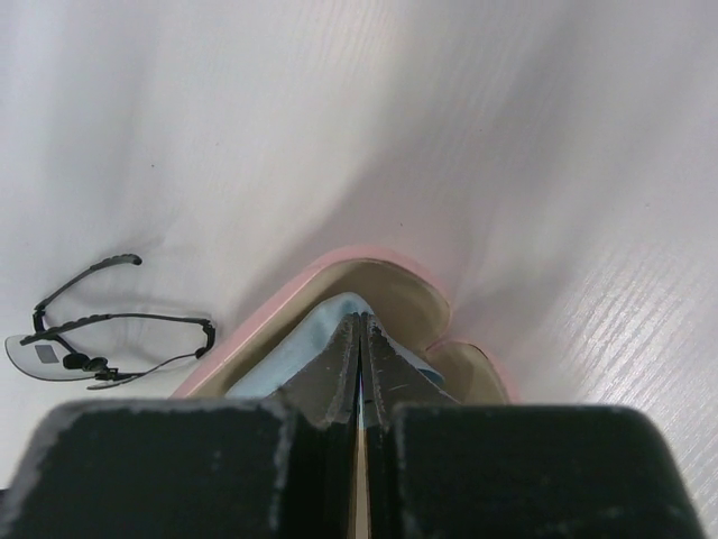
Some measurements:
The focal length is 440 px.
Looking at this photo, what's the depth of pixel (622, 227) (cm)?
14.9 cm
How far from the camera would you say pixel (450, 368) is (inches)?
6.7 in
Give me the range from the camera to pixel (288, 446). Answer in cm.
3.4 cm
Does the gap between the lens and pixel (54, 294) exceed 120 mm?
yes
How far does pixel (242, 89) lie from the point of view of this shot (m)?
0.195 m
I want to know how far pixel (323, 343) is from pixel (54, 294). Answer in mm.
214 mm
